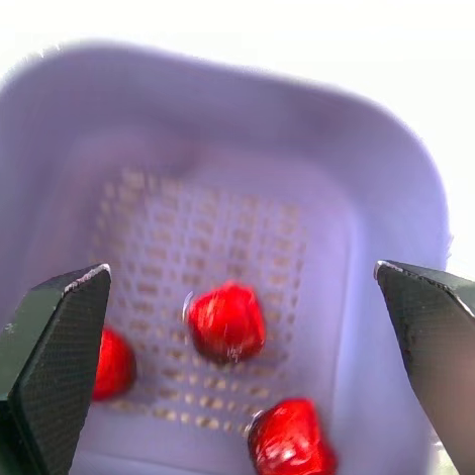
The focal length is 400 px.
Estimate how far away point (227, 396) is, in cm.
16.7
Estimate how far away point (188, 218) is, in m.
0.181
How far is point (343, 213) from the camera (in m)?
0.183
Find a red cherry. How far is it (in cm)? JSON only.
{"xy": [291, 452], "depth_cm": 14.4}
